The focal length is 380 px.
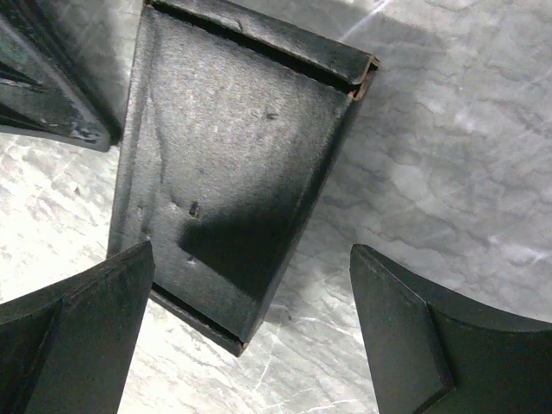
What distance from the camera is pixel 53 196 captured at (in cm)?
23.3

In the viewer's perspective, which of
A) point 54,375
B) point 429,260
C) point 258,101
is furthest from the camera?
point 429,260

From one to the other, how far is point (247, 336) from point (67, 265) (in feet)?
0.524

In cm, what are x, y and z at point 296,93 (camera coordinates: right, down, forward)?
(0.6, -3.5, 11.7)

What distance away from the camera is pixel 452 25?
114mm

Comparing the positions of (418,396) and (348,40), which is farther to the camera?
(348,40)

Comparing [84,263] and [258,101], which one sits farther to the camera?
[84,263]

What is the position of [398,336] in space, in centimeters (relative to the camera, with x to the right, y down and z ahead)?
(3.1, 3.4, 9.7)

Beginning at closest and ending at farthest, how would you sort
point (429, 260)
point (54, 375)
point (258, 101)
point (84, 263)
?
1. point (54, 375)
2. point (258, 101)
3. point (429, 260)
4. point (84, 263)

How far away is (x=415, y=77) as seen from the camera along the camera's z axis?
124mm

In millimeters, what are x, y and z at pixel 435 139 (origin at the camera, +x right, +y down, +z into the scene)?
(54, -23, 128)

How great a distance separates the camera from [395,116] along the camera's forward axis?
5.14 inches

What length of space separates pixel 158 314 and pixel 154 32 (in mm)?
163

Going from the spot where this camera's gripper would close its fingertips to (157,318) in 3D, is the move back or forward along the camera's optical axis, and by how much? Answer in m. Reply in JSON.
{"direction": "forward", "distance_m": 0.080}

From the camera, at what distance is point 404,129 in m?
0.131

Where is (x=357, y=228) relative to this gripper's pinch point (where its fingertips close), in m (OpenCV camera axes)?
(0.042, -0.009, 0.002)

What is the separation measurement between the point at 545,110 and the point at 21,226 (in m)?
0.307

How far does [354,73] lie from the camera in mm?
108

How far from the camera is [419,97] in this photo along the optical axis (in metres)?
0.125

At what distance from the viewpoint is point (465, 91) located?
0.390 feet

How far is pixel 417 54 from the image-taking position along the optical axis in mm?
121

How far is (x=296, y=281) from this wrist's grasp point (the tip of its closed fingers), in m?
0.035

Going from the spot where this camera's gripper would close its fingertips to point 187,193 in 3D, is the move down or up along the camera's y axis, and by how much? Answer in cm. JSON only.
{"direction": "up", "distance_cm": 2.3}

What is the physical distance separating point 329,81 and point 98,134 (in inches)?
4.80

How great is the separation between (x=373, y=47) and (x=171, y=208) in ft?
0.319

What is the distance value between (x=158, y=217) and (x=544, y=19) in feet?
0.483

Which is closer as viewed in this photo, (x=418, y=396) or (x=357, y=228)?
(x=418, y=396)
